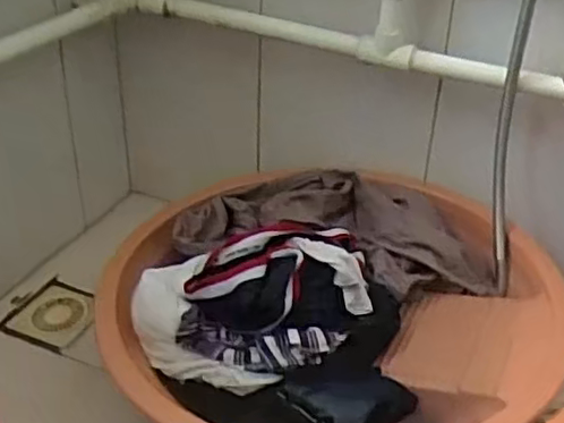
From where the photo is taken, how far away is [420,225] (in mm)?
830

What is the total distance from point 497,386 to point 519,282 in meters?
0.17

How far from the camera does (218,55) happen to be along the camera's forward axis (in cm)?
99.9

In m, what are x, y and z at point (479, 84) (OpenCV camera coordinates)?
(0.236, -0.151, 0.860)

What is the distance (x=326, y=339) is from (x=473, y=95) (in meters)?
0.37

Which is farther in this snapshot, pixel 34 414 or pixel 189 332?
pixel 34 414

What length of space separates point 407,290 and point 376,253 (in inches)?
2.23

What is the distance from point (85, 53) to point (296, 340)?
55.0 cm

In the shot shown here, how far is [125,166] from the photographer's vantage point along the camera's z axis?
1199mm

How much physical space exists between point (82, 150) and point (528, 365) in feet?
2.47

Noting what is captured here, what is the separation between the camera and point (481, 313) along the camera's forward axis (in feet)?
2.51

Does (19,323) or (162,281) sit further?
(19,323)

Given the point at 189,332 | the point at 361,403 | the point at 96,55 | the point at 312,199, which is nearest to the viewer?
the point at 361,403

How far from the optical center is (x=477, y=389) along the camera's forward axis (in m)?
0.67

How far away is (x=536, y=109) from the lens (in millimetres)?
784

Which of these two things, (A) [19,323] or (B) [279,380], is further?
(A) [19,323]

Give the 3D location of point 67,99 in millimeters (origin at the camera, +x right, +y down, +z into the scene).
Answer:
(-314, -164, 1054)

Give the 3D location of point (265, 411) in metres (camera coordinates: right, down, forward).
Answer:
(-0.015, 0.182, 0.658)

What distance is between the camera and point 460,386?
0.68m

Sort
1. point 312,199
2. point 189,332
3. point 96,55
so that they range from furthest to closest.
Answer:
1. point 96,55
2. point 312,199
3. point 189,332

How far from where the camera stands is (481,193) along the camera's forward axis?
3.297ft

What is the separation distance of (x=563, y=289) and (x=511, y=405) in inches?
7.47

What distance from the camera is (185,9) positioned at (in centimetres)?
97.4
